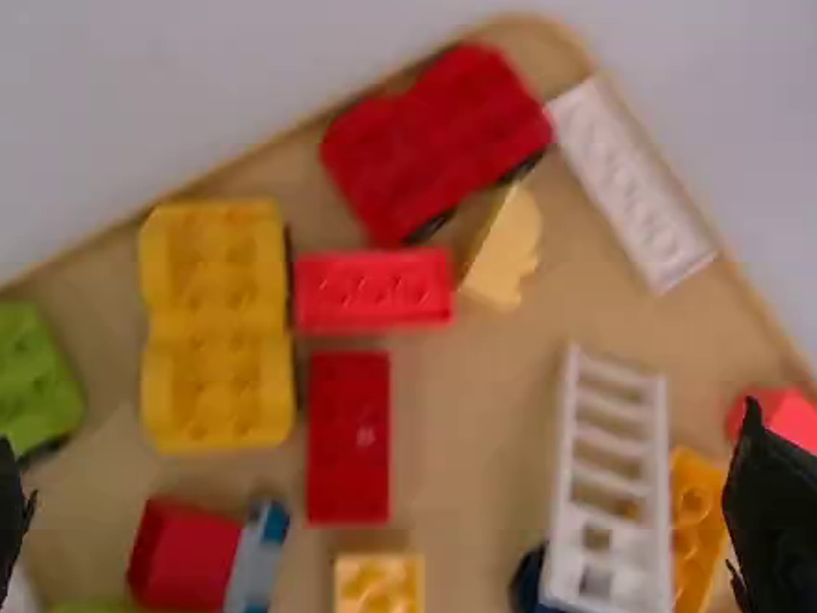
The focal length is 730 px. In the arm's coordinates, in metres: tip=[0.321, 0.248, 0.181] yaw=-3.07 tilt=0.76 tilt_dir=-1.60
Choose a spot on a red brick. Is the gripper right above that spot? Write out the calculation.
Red brick: at (351, 439)
Going straight down, the gripper lands at: (328, 448)
Error right in the picture ≈ 0.009 m
Error up in the picture ≈ 0.003 m
Picture right, in the arm's axes = (cos(yaw), sin(yaw)) = (cos(-3.07), sin(-3.07)) = (-0.997, -0.072)
Picture up, in the arm's axes = (-sin(yaw), cos(yaw)) = (0.072, -0.997)
Move = error right × picture right + error up × picture up = 0.009 × (-0.997, -0.072) + 0.003 × (0.072, -0.997) = (-0.009, -0.004) m
Goal = tip + move = (0.321, 0.248) + (-0.009, -0.004) = (0.312, 0.244) m
Distance to move = √((-0.009)² + (-0.004)²) = 0.010 m
Lined up (within 0.02 m)? 0.010 < 0.02, so yes
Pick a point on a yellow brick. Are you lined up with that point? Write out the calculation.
Yellow brick: at (376, 602)
Going straight down, the gripper lands at: (328, 448)
Error right in the picture ≈ 0.018 m
Error up in the picture ≈ -0.053 m
Picture right, in the arm's axes = (cos(yaw), sin(yaw)) = (cos(-3.07), sin(-3.07)) = (-0.997, -0.072)
Picture up, in the arm's axes = (-sin(yaw), cos(yaw)) = (0.072, -0.997)
Move = error right × picture right + error up × picture up = 0.018 × (-0.997, -0.072) + (-0.053) × (0.072, -0.997) = (-0.022, 0.052) m
Goal = tip + move = (0.321, 0.248) + (-0.022, 0.052) = (0.299, 0.300) m
Distance to move = √((-0.022)² + 0.052²) = 0.056 m
Lined up (within 0.02 m)? 0.056 ≥ 0.02, so no
